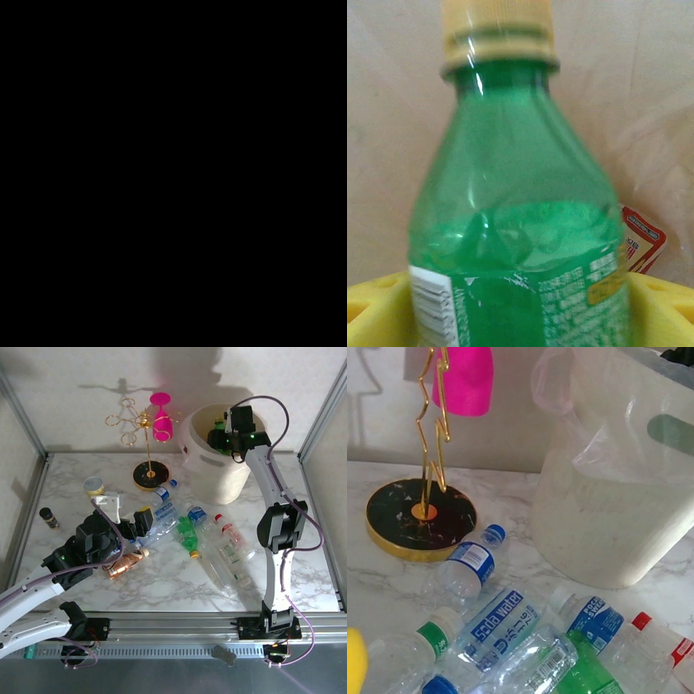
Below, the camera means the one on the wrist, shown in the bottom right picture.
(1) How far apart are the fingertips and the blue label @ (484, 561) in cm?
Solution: 32.8
